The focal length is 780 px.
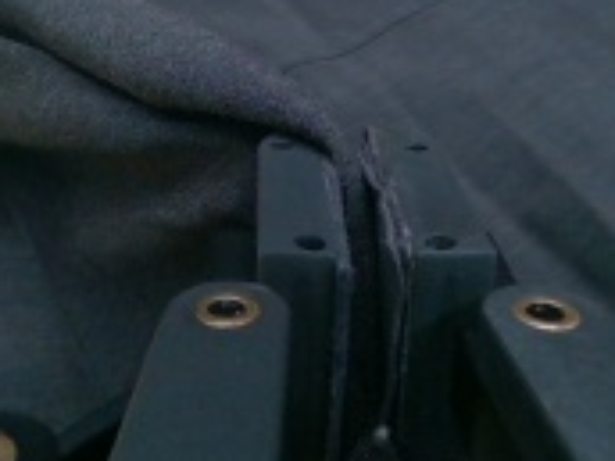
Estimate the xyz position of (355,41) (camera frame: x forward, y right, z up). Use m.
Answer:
(0.286, 0.018, 0.071)

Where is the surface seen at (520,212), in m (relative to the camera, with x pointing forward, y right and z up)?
(0.253, 0.068, 0.006)

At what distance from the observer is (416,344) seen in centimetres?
8.7

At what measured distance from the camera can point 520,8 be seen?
302 millimetres

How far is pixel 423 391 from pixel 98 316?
0.459ft

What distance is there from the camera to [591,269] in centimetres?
24.5

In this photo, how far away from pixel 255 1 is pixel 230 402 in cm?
25.0

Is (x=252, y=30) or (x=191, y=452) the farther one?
(x=252, y=30)

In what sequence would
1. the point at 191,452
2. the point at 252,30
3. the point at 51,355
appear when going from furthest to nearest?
the point at 252,30 → the point at 51,355 → the point at 191,452

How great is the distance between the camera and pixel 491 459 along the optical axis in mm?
79

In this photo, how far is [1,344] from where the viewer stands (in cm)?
21.1

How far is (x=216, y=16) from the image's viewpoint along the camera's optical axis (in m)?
0.283

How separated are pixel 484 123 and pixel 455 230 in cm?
19.4

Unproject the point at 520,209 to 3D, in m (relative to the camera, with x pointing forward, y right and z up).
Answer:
(0.255, 0.069, 0.007)

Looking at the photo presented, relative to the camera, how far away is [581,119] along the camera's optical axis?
10.82 inches

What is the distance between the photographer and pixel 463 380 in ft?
0.279

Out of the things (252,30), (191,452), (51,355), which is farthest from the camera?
(252,30)

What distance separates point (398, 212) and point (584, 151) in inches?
7.79

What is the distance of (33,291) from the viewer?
0.218m

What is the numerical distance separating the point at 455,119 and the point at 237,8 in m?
0.092
